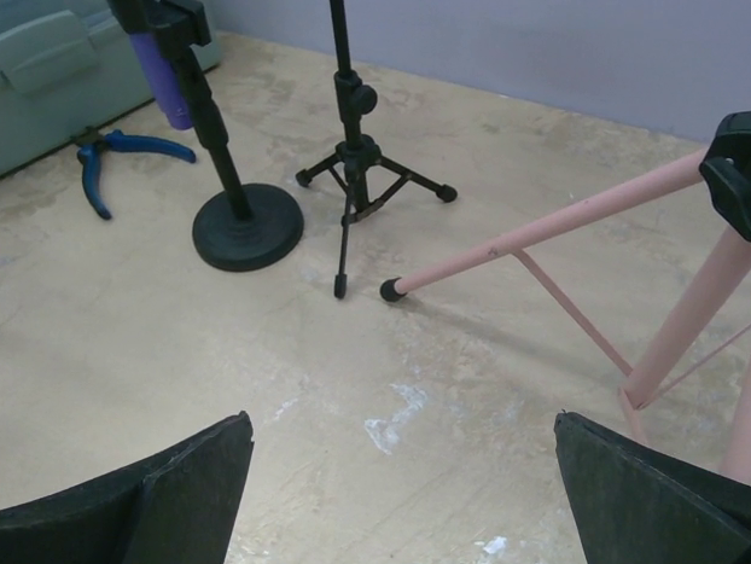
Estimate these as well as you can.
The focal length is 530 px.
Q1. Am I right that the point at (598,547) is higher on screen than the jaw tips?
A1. no

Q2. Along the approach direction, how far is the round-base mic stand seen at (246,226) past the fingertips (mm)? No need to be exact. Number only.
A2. 341

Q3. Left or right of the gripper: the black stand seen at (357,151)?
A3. left

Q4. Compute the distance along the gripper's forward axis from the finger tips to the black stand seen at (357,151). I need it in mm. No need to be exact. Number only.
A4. 336

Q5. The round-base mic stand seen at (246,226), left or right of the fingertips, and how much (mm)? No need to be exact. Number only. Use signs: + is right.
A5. -153

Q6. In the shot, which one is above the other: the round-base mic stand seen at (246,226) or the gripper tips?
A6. the round-base mic stand seen at (246,226)

